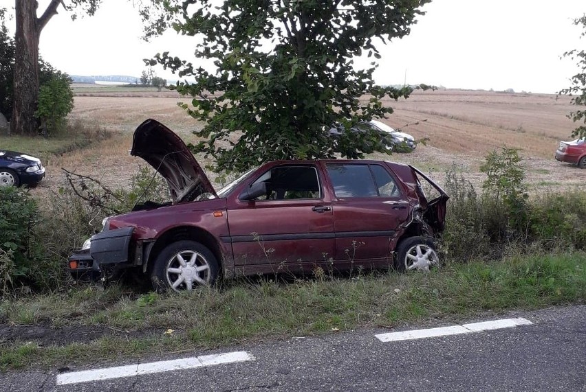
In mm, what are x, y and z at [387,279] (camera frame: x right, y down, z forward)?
(1057, 930, 6418)

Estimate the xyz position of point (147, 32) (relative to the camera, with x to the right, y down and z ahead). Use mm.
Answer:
(-5979, -6728, 23609)

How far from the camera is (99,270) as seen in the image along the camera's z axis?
20.7 ft

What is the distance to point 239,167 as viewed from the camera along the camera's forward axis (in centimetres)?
811

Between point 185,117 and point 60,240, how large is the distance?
3355 cm

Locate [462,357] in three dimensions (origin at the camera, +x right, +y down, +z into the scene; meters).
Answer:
(1.28, 1.22, 4.34)

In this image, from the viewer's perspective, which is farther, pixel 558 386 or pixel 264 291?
pixel 264 291

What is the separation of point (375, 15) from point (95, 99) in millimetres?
60384

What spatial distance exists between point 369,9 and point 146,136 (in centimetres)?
329

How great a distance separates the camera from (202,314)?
5.22 metres

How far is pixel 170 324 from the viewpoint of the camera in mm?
5105

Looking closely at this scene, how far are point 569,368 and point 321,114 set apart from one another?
14.7ft

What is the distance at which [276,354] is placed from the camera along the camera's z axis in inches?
173

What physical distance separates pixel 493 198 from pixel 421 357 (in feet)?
19.3

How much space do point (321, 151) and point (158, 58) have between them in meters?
2.59

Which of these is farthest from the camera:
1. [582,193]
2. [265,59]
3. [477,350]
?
[582,193]

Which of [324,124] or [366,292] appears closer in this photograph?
[366,292]

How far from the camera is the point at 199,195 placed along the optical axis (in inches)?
270

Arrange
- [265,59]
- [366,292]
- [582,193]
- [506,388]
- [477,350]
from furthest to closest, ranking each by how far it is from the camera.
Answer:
1. [582,193]
2. [265,59]
3. [366,292]
4. [477,350]
5. [506,388]

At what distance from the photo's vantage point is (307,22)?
764cm

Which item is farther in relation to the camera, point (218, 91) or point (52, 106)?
point (52, 106)

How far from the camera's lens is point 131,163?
19828 mm

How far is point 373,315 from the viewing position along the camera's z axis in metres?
5.23
